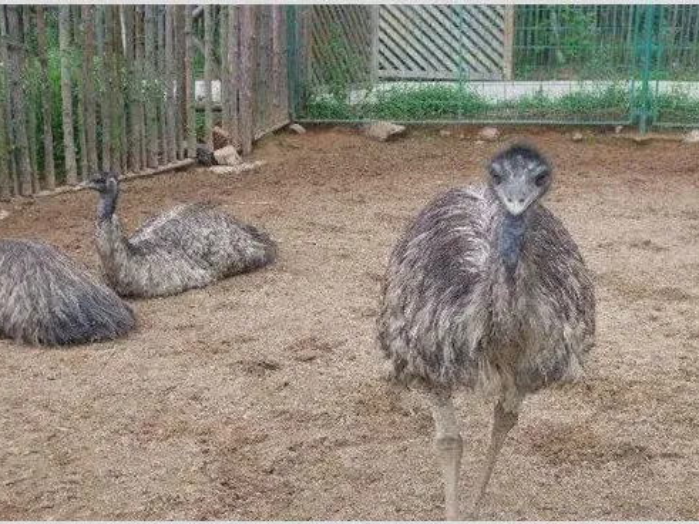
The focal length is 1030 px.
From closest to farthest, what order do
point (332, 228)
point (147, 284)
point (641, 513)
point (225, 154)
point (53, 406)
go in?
1. point (641, 513)
2. point (53, 406)
3. point (147, 284)
4. point (332, 228)
5. point (225, 154)

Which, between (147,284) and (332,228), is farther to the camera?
(332,228)

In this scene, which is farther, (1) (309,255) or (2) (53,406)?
(1) (309,255)

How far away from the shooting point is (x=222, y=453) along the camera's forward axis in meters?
3.55

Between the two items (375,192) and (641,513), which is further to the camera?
(375,192)

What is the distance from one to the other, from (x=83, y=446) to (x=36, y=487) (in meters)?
0.31

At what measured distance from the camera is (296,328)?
4.82 metres

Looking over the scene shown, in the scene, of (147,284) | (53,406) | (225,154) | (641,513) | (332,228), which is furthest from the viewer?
(225,154)

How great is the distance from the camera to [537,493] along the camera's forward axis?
3.34 m

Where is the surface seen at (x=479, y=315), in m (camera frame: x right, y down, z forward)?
(0.31, 0.13, 2.46)

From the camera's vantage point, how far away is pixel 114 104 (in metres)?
7.58

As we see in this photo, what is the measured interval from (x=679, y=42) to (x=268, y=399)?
7234 mm

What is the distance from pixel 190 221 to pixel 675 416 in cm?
292

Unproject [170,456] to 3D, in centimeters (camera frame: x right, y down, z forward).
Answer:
(-61, 66, 352)

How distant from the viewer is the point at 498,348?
2495mm

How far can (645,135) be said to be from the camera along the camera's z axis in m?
9.61

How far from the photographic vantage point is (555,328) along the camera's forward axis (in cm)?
258

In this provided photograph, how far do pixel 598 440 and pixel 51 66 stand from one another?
5.21 m

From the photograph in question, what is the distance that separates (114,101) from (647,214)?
3899mm

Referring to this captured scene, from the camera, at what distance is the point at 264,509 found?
3.22m

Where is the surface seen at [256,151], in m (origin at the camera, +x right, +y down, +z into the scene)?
(-0.81, -0.97, 9.05)

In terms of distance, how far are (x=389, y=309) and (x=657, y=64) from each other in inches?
295

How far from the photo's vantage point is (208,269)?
551 centimetres
